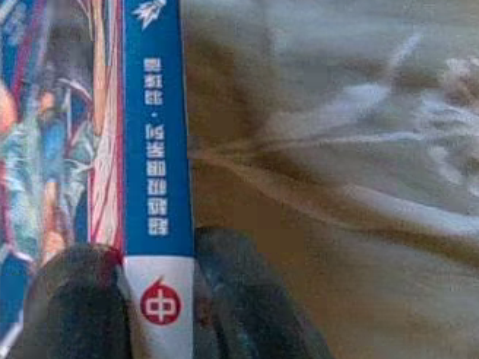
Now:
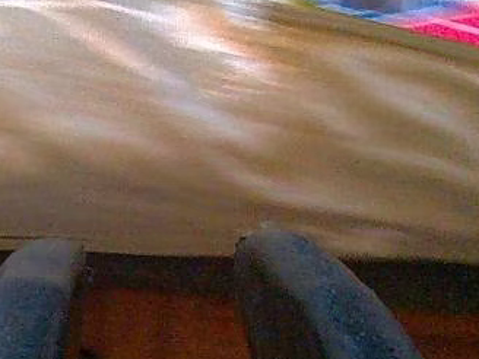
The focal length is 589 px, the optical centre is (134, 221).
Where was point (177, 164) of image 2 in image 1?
out of view
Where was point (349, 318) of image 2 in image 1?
on the gripper
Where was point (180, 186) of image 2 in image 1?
out of view
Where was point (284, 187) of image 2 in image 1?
out of view
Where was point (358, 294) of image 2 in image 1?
on the gripper
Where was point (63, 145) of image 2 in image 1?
out of view
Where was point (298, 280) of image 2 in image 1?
on the gripper
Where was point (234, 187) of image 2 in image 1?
out of view
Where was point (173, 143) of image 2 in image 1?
out of view
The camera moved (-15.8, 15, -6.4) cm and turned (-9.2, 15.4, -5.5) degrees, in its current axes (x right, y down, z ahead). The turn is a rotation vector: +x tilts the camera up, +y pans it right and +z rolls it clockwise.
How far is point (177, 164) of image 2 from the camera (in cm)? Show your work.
Same point in image 1: out of view, so can't triangulate
Estimated depth ≈ 28.3 cm
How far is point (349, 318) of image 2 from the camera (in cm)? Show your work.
Same point in image 1: it moves with the camera, so can't triangulate
Estimated depth ≈ 6.8 cm
